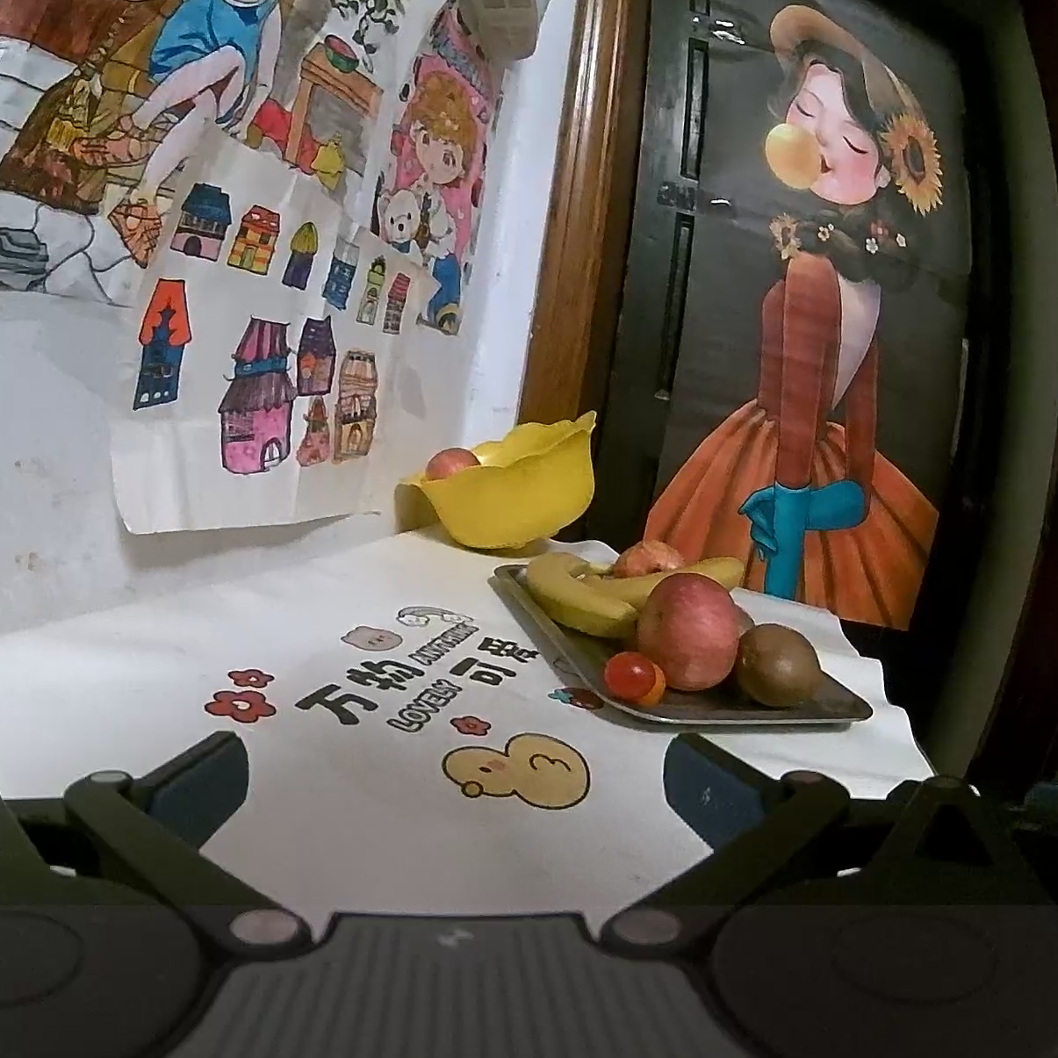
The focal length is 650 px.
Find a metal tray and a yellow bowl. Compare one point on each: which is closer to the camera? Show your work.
Metal tray: at (701, 709), depth ≈ 32.8 cm
Yellow bowl: at (530, 484), depth ≈ 62.2 cm
Compare the depths: 32.8 < 62.2
Closer: metal tray
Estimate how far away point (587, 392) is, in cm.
86.3
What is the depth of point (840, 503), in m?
1.011
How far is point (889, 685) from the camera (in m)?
1.082
